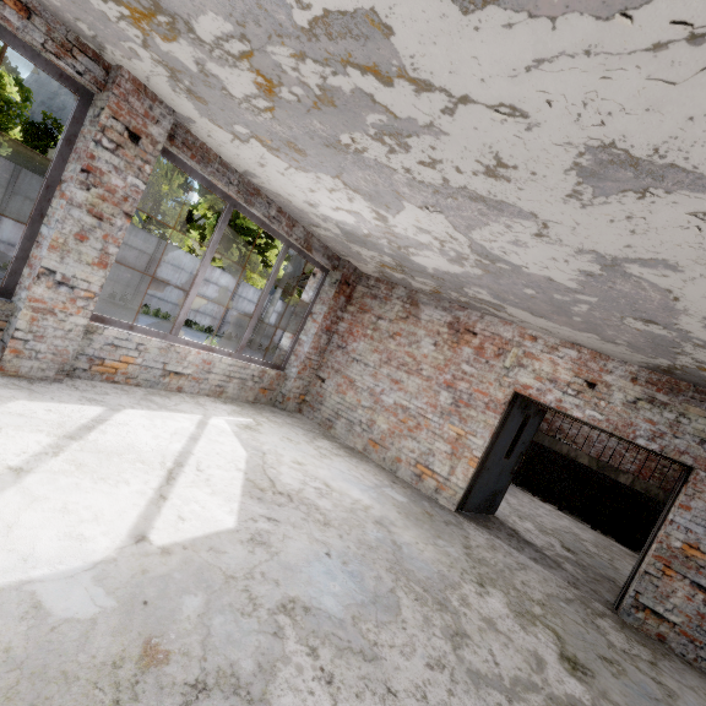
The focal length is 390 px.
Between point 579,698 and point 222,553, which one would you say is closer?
point 222,553

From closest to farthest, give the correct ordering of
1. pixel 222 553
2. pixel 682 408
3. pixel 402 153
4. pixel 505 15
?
1. pixel 505 15
2. pixel 222 553
3. pixel 402 153
4. pixel 682 408

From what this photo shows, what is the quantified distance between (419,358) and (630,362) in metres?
3.11

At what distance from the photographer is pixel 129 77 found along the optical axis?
379cm

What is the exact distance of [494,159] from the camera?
2.58 m

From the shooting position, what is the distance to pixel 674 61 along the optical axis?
1.53 metres

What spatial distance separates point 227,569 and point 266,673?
30.4 inches

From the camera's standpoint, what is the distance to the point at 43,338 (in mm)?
3983

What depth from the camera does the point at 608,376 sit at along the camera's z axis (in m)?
5.79

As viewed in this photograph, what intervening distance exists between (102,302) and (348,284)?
14.5m

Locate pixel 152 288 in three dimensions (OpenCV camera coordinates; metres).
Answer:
(-10.35, -3.28, 20.12)

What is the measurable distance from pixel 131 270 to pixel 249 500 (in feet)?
61.9

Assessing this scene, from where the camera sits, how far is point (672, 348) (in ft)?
14.4

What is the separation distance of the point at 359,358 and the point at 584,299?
429cm

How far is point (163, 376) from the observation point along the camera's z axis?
5513mm

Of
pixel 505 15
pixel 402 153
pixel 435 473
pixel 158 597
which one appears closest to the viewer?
pixel 505 15

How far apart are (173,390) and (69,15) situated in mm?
4152

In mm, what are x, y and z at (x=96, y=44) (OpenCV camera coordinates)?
(-2291, -2740, 3549)

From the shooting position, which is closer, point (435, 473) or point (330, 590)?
point (330, 590)

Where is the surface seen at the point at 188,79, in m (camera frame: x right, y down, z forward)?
(-1.40, -2.32, 3.40)

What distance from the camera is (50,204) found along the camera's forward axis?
389cm

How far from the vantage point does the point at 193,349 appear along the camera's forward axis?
5.75 metres

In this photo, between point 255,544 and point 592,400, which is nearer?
point 255,544
